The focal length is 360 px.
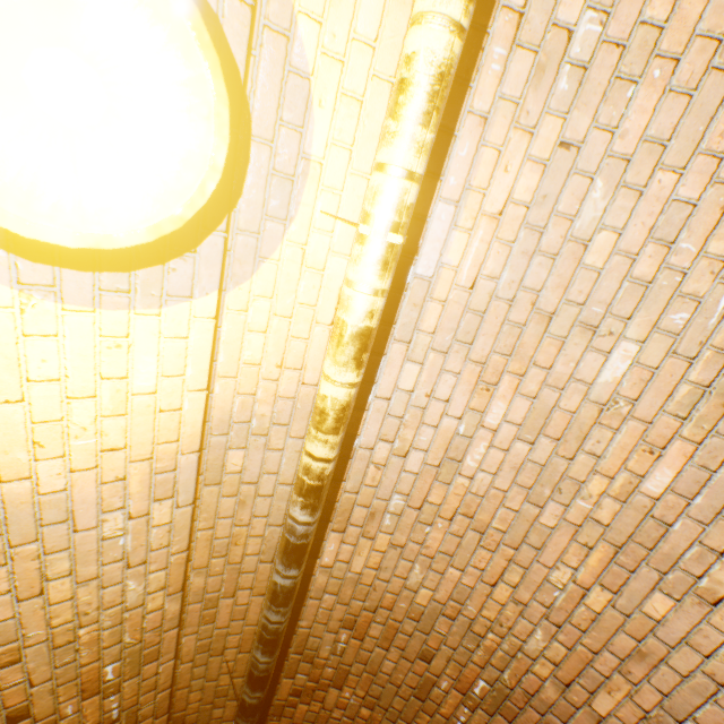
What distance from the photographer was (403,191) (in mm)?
1013

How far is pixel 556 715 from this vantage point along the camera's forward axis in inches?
82.3

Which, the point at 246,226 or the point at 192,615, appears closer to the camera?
the point at 246,226

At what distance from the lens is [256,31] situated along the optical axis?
3.65ft

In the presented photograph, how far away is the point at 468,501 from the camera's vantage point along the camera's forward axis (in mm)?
1989

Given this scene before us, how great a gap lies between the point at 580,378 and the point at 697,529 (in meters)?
0.81

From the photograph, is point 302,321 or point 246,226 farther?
point 302,321

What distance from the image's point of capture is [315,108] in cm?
126

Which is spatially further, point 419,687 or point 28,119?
point 419,687

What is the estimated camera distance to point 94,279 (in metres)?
1.09

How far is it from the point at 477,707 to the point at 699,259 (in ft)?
9.47

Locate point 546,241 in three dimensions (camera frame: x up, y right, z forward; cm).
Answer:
(50, 76, 150)

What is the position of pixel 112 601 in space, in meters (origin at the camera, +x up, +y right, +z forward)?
(-1.13, -1.18, 1.71)

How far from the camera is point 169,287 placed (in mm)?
1218

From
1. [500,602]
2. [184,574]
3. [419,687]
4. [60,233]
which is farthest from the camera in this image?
[419,687]

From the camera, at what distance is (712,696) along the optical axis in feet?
5.29

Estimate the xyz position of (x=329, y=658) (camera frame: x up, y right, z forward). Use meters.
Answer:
(-2.18, -0.24, 2.66)

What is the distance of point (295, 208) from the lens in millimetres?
1384

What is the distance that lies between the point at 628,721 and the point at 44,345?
309cm

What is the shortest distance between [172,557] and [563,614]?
207 cm

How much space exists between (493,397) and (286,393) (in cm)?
100

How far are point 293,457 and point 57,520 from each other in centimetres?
96

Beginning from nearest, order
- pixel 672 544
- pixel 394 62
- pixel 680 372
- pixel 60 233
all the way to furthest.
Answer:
pixel 60 233, pixel 394 62, pixel 680 372, pixel 672 544
